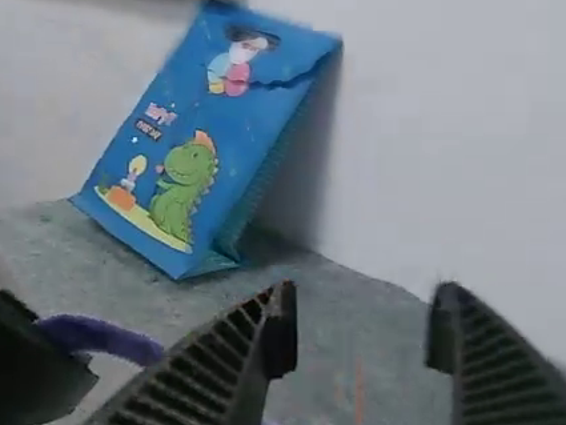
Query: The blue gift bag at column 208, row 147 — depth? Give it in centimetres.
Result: about 60.1 cm
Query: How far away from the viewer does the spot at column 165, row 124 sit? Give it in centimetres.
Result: about 65.4 cm
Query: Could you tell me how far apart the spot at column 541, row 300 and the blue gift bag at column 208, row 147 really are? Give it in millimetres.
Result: about 338 mm
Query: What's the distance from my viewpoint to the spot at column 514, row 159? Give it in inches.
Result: about 18.7 in
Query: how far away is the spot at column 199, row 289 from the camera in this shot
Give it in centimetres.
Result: about 53.7 cm
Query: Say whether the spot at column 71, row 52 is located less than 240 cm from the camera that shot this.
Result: yes
